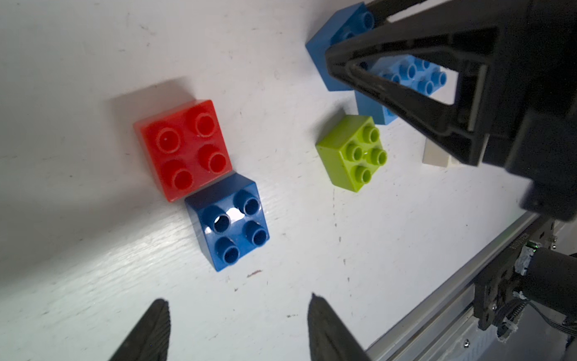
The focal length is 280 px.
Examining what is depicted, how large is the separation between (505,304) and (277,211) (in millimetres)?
370

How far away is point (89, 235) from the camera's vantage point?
0.107m

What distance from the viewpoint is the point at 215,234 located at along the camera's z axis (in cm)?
12.3

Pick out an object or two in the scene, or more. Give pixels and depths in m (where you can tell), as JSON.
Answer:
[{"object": "longer light blue brick", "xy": [407, 80]}, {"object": "dark blue brick", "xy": [228, 220], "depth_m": 0.122}, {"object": "red brick", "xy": [183, 147], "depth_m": 0.105}]

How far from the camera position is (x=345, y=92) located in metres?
0.180

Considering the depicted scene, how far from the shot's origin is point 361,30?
0.155 metres

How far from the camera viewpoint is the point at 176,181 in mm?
106

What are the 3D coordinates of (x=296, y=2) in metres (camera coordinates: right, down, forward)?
(0.004, -0.088, 0.144)

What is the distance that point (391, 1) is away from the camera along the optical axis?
155 mm

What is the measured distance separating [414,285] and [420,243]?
1.46 inches

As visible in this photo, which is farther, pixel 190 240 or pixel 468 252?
pixel 468 252

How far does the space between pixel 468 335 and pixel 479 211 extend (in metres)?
0.139

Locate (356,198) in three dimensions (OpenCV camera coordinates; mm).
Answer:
(45, 11, 209)

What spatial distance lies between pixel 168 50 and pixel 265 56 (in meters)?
0.050

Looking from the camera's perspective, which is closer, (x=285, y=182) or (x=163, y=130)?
(x=163, y=130)

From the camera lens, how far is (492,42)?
10.2cm

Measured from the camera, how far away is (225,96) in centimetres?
13.1
